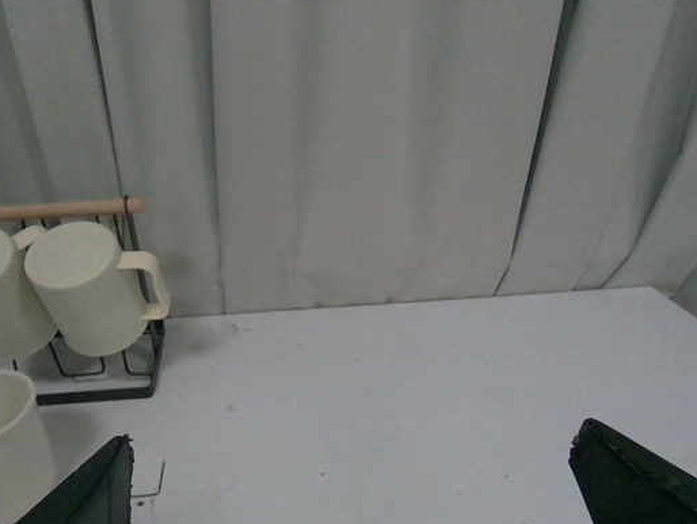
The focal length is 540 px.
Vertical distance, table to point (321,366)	0.0 in.
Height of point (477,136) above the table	8.3 in.
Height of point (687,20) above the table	12.3 in.
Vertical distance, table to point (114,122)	9.3 in.
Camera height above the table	13.2 in.
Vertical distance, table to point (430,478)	0.0 in.
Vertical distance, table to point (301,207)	5.5 in.
